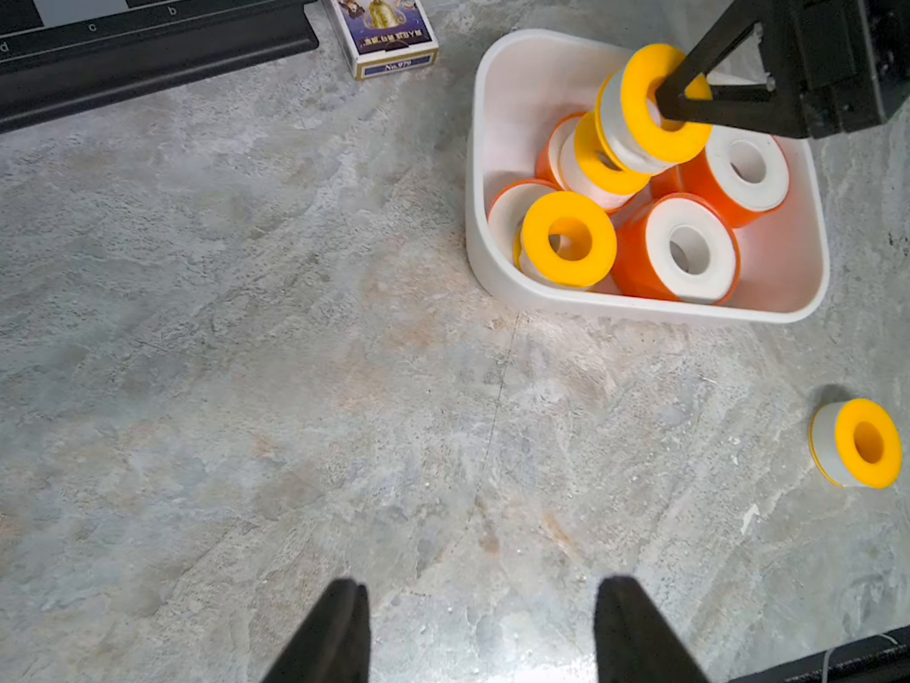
1. Nudging the yellow tape roll located at column 634, row 96 sideways with fingers on its right side in the camera's view: away from the gripper or toward the gripper?
toward the gripper
2. Suppose someone pokes the white storage box located at column 789, row 277 so it slides right in the picture; does it go away from the centre or toward the centre of the frame?
away from the centre
